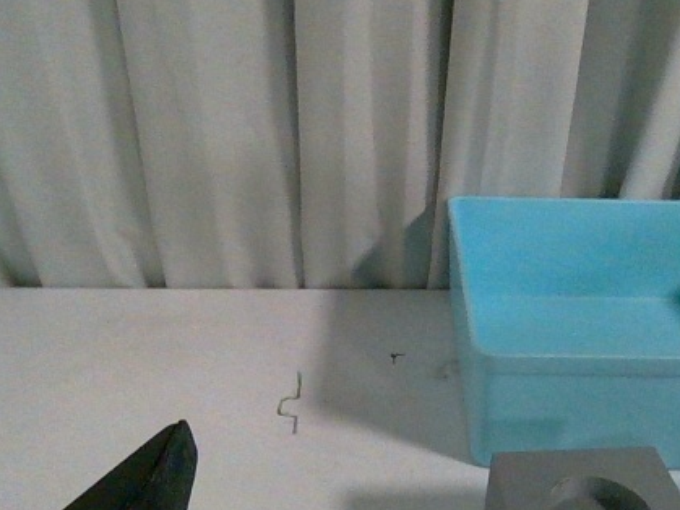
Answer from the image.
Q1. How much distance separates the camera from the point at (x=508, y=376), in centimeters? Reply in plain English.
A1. The point at (x=508, y=376) sits about 37.6 centimeters away.

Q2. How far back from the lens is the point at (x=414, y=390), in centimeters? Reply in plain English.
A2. About 50.0 centimeters from the camera.

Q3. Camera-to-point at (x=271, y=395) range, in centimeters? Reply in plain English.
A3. I'd estimate 50.1 centimeters.

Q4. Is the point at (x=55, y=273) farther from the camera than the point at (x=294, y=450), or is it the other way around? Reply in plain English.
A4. The farther one is the point at (x=55, y=273).

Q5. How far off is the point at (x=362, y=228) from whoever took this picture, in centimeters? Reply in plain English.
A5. Looks like 59.8 centimeters.

